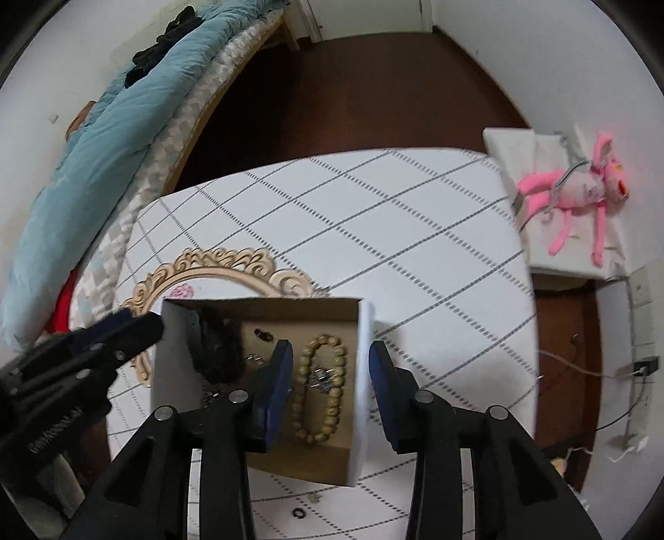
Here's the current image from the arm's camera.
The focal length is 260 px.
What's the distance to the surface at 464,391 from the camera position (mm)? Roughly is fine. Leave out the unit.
177
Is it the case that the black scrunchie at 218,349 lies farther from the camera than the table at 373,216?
no
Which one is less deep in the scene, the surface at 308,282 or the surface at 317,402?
surface at 317,402
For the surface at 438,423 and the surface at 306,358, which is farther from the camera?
surface at 306,358
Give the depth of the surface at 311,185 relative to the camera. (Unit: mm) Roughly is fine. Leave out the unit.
275
